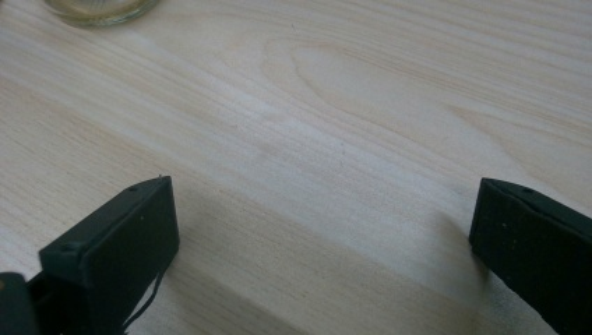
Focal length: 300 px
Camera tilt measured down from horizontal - 63 deg
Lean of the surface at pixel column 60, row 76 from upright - 90 deg
